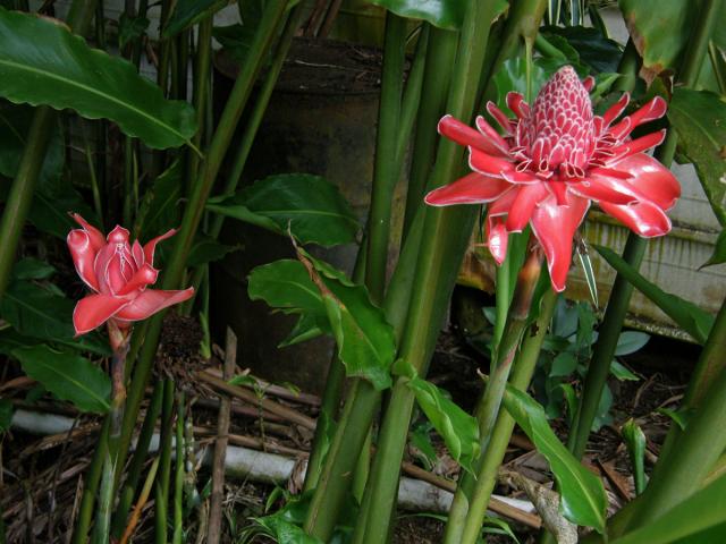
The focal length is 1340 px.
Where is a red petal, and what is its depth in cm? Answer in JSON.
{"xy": [558, 234], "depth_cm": 85.7}
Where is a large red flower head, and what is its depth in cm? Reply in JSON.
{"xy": [562, 170], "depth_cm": 86.8}
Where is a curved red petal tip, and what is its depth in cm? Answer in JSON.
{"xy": [152, 303], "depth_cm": 101.5}
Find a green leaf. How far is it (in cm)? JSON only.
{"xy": [293, 209], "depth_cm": 133.2}
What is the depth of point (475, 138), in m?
0.884
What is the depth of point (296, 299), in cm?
111.8
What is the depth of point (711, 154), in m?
1.051
